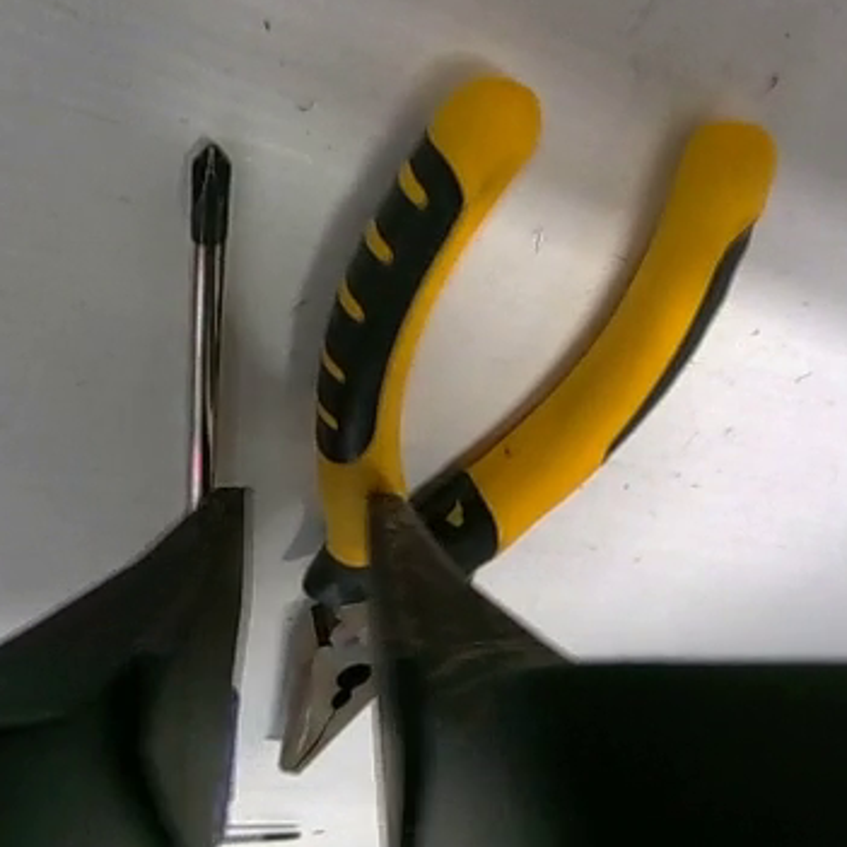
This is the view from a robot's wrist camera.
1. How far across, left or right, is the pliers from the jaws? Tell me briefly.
Estimate: 1.2 inches to the right.
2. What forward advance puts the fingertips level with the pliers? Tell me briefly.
Estimated 0.4 inches.
